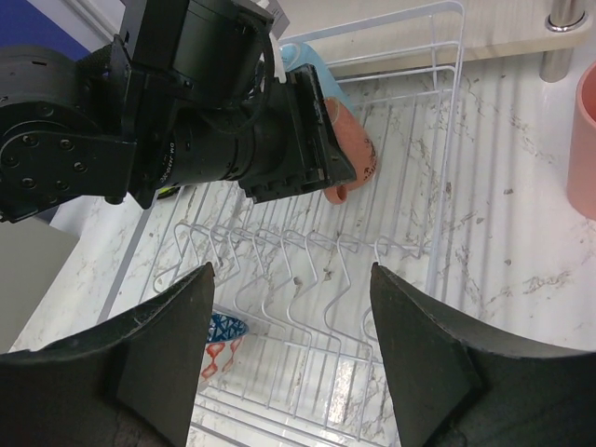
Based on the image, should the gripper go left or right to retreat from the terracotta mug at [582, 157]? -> Left
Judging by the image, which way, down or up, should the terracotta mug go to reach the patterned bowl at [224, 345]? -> Down
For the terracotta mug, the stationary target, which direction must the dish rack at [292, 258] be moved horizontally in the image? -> Right
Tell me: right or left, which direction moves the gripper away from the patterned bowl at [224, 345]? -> Right
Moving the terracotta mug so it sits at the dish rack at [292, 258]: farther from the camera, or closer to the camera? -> Farther
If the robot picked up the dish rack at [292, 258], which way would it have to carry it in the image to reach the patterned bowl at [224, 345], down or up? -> Down
